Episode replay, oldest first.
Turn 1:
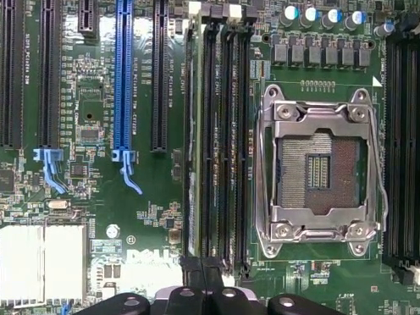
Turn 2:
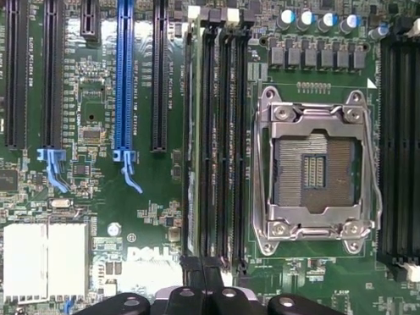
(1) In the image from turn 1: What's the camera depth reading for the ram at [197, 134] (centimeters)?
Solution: 19.3
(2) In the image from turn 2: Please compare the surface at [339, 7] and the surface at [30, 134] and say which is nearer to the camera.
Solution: surface at [30, 134]
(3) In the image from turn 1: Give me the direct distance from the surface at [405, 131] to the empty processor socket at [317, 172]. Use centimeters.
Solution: 6.3
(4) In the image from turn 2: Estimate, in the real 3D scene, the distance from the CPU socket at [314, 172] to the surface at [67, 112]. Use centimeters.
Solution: 15.3
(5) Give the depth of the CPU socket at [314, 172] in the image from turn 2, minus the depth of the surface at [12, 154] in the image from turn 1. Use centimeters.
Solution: 3.0
